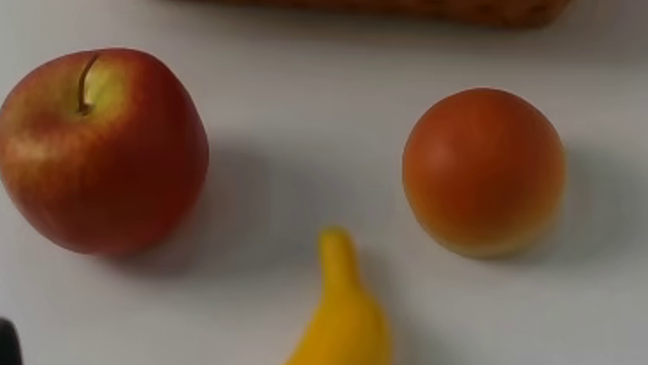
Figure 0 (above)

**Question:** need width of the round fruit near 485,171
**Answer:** 64 mm

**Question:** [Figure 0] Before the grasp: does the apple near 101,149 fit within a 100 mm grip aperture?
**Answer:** Yes

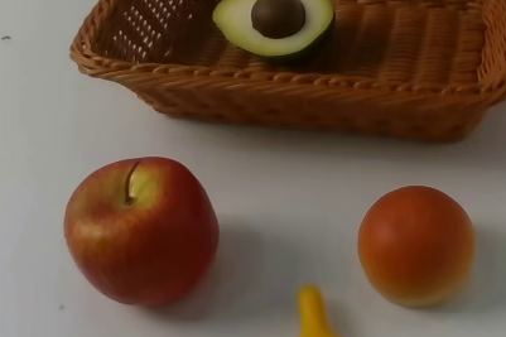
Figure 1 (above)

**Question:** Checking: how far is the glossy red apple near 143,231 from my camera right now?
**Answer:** 394 mm

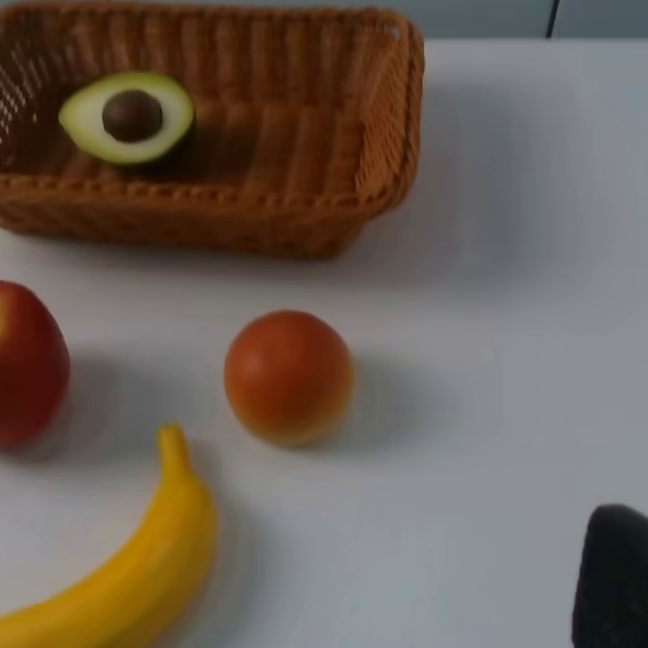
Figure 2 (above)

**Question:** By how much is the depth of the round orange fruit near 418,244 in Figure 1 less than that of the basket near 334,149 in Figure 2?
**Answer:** 164 mm

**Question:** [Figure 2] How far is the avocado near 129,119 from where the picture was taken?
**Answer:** 539 mm

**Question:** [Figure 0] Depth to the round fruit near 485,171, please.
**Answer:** 403 mm

